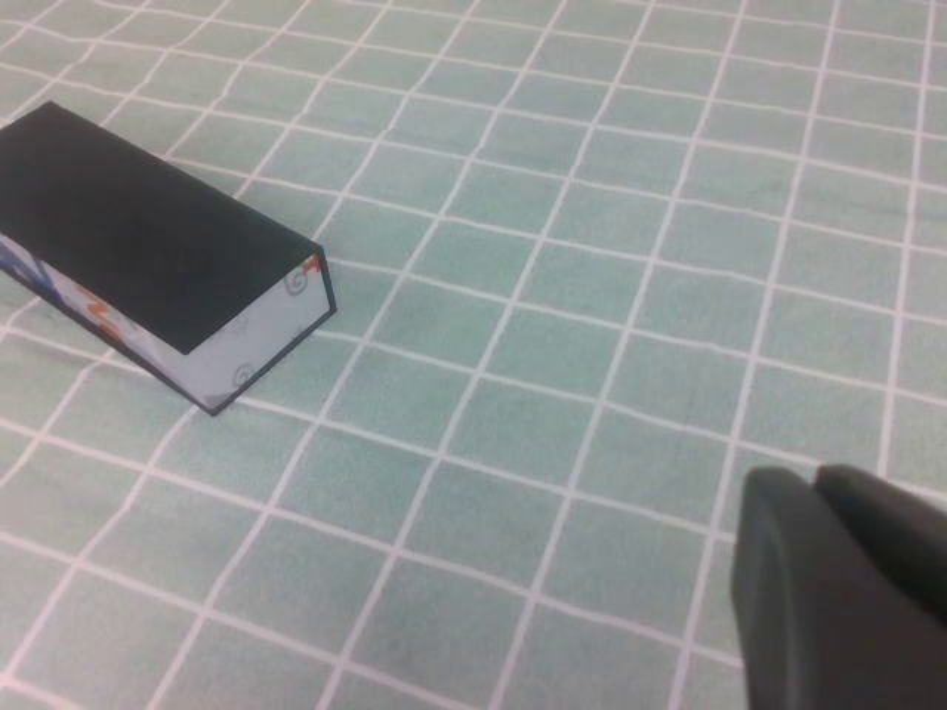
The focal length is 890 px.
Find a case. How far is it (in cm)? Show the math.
Pixel: (148, 244)
Endpoints: (90, 332), (196, 179)
Size in the image = sqrt((196 - 90)^2 + (332 - 179)^2) = 186 px
Actual size ≈ 7.6 cm
Depth = focal length * actual size / size in the image = 890 * 7.6 / 186 = 36.4 cm
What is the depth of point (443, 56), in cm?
49.2
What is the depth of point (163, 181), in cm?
37.2
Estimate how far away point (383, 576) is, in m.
0.30
